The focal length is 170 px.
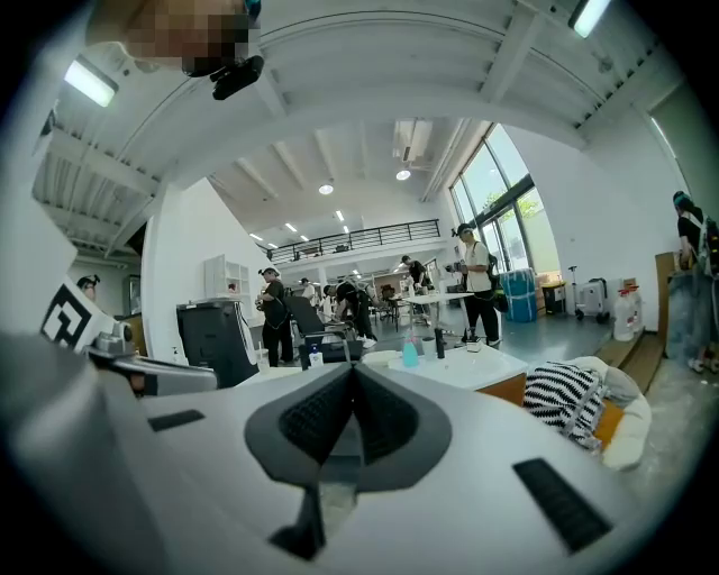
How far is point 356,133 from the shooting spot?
4263 millimetres

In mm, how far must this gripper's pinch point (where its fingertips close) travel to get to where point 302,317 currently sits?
1417

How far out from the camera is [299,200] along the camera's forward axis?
6.569m

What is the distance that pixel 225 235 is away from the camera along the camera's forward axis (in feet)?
9.668

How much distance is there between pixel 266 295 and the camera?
7.673 ft

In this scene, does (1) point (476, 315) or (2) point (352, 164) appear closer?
(1) point (476, 315)

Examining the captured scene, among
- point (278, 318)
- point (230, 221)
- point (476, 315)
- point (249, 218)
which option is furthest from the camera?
point (249, 218)

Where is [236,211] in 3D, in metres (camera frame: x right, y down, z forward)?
(-5.495, -3.228, 6.327)

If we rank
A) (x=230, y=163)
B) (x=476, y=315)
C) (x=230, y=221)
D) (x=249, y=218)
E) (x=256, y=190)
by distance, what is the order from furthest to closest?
(x=249, y=218) → (x=256, y=190) → (x=230, y=163) → (x=230, y=221) → (x=476, y=315)

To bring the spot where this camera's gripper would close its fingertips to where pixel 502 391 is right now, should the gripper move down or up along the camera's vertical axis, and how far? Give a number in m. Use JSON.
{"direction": "down", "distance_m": 0.391}

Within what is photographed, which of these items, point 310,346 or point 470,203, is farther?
point 470,203

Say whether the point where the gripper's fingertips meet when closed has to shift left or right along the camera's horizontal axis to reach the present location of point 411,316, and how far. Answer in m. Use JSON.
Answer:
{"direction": "right", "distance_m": 0.846}

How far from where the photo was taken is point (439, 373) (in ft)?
2.311

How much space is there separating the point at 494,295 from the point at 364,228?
5676mm

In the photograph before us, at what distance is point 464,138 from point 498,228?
263.1 centimetres

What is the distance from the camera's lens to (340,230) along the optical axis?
695.3 cm

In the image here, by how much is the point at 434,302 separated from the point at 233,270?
3624 millimetres

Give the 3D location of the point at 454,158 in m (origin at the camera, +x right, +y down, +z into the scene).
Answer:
(2.929, -3.824, 4.105)

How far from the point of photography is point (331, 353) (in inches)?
52.94

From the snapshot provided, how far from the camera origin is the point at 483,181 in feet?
12.108

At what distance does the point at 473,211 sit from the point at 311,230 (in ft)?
20.157

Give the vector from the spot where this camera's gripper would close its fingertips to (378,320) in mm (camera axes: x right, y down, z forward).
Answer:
(607, 1113, 5106)

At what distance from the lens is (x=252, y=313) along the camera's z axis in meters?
3.356

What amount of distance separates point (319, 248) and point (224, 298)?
565.2 cm

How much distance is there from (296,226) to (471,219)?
266.73 inches

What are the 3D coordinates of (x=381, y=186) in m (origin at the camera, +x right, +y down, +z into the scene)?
(0.943, -4.042, 6.514)
